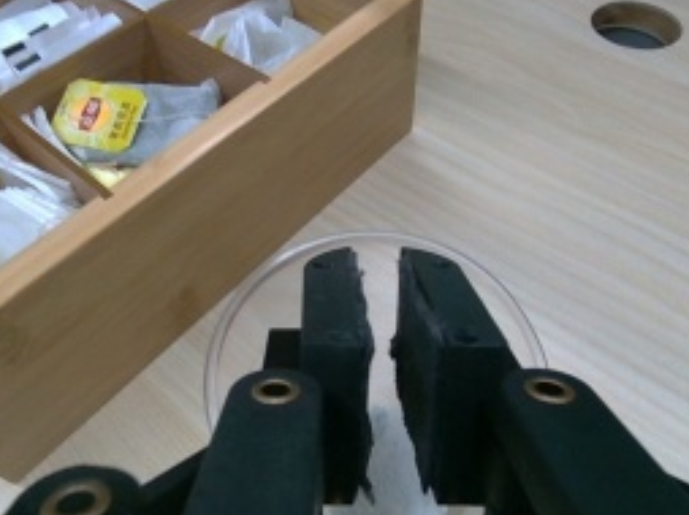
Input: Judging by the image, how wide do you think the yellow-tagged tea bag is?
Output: 32 mm
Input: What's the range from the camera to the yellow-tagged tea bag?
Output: 222 mm
